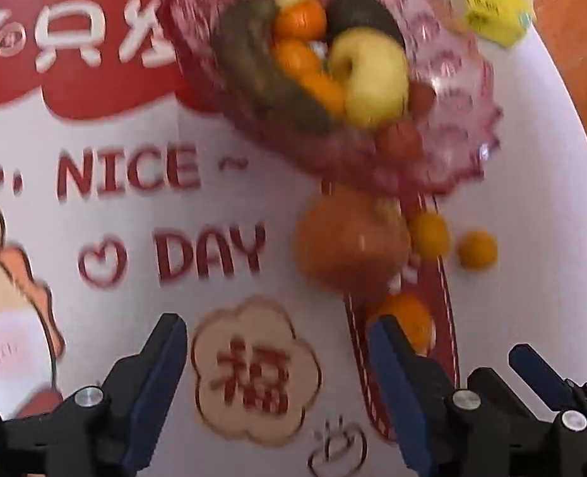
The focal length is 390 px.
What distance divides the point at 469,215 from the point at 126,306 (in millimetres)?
287

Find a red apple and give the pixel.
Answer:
[348, 239]

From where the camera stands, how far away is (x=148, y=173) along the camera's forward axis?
0.229 meters

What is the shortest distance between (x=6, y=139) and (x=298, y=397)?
25.3 cm

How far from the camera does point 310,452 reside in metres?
0.224

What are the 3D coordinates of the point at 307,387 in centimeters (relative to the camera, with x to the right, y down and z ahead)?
(0.9, 9.5, 23.4)

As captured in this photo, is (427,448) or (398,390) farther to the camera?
(398,390)

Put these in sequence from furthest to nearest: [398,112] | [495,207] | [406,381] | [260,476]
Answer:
[495,207] > [398,112] > [260,476] > [406,381]

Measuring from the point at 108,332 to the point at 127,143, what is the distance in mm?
119

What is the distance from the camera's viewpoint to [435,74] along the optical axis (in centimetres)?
30.7

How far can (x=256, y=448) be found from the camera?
21.3 cm

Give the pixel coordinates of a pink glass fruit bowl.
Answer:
(458,151)

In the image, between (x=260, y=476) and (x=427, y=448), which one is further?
(x=260, y=476)

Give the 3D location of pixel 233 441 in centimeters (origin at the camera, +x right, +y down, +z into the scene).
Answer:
(-3.5, 12.2, 20.9)

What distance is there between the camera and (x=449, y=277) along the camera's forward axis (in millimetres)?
299

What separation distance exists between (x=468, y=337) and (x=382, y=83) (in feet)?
0.691

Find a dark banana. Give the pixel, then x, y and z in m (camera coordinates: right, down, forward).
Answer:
[256, 62], at (-0.020, -0.100, 0.206)

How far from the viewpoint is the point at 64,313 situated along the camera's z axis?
191mm

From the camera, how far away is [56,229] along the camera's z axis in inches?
7.85

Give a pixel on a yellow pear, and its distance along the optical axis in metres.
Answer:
(370,78), 0.236 metres

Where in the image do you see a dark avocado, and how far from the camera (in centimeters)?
(363, 12), 26.4 centimeters

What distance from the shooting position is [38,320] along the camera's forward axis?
183 millimetres
